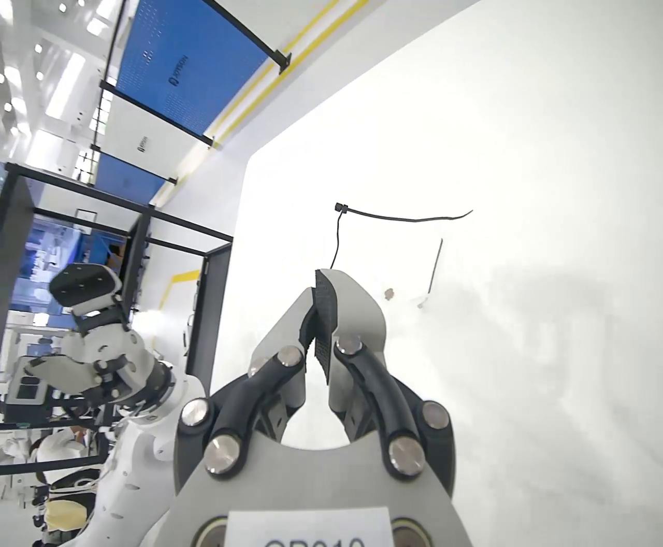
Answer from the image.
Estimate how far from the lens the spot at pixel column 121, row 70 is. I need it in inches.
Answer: Depth: 87.9 inches.
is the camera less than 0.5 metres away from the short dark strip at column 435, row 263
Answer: Yes
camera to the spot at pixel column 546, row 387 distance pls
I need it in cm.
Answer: Roughly 17.5 centimetres.
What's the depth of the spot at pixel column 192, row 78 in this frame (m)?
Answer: Estimated at 2.342 metres.
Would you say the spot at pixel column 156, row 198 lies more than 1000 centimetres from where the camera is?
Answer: No
